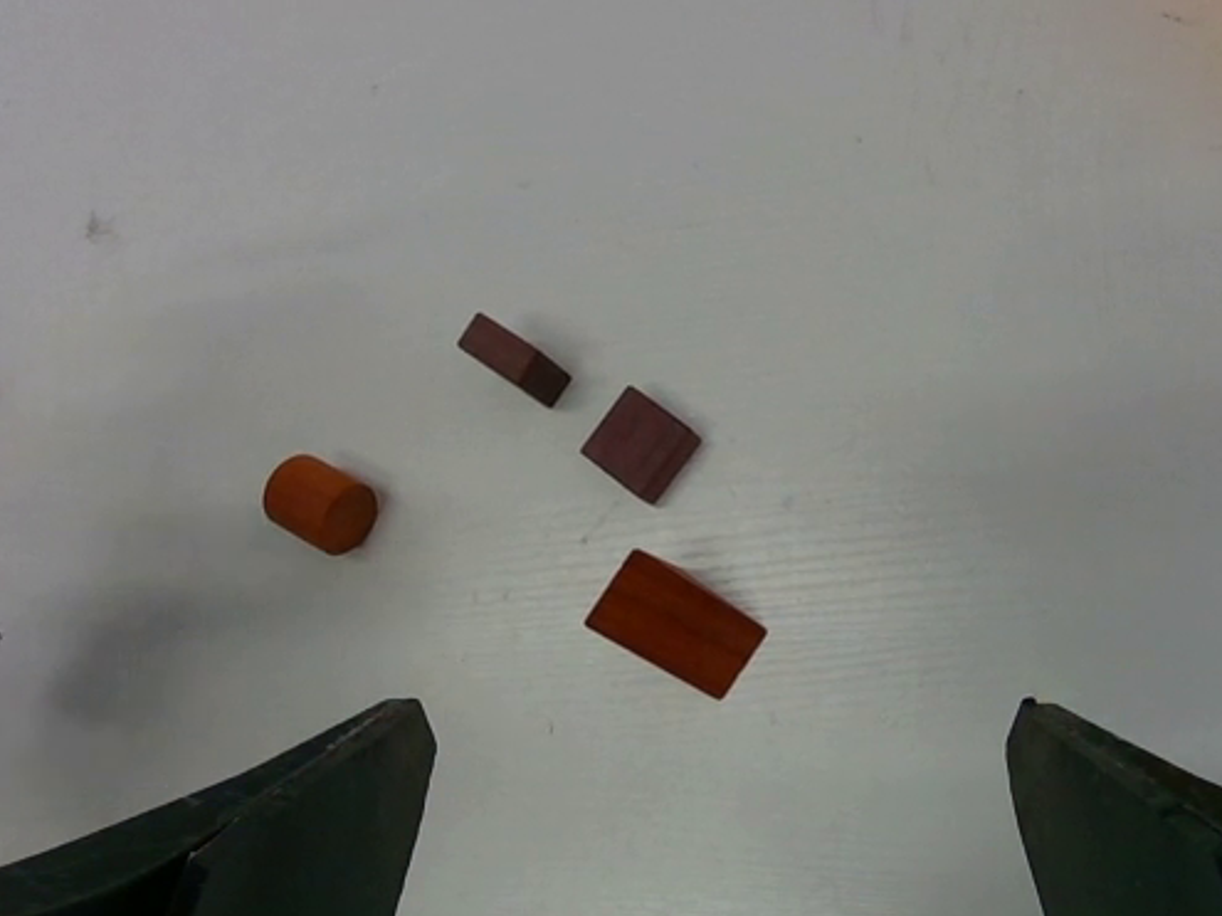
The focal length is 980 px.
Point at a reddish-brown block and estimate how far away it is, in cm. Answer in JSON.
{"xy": [675, 623], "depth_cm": 31.4}
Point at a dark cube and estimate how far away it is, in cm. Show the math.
Pixel: (643, 445)
Edges: (604, 417), (679, 473)
Apparent size = √((679 - 604)² + (473 - 417)²) = 94 px
Physical size ≈ 3.2 cm
Depth = focal length · physical size / apparent size = 980 · 3.2 / 94 = 33.4 cm
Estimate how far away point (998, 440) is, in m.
0.32
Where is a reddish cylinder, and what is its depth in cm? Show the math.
Pixel: (322, 504)
Edges: (270, 479), (372, 530)
Apparent size = √((372 - 270)² + (530 - 479)²) = 114 px
Physical size ≈ 3.9 cm
Depth = focal length · physical size / apparent size = 980 · 3.9 / 114 = 33.5 cm
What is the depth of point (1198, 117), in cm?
31.3
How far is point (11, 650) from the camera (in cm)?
40.6
